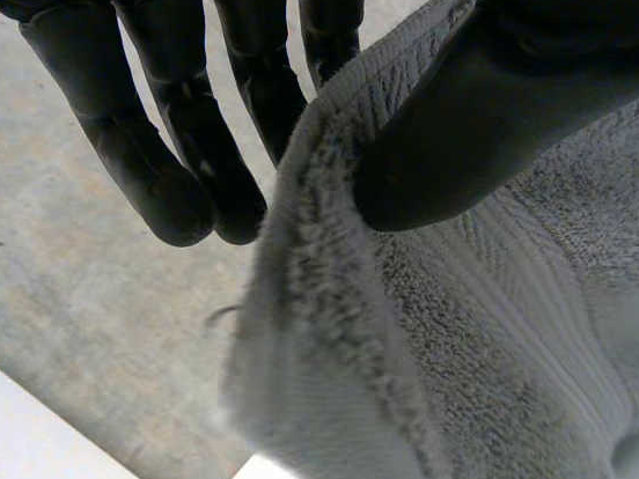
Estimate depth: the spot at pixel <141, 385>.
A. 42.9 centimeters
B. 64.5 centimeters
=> B.
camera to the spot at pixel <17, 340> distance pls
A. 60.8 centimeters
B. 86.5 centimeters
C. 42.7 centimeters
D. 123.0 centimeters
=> A.
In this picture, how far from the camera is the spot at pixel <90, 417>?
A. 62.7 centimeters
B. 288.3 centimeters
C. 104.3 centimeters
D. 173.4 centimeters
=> A.
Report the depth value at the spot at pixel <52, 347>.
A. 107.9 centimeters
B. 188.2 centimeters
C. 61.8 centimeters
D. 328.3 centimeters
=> C.
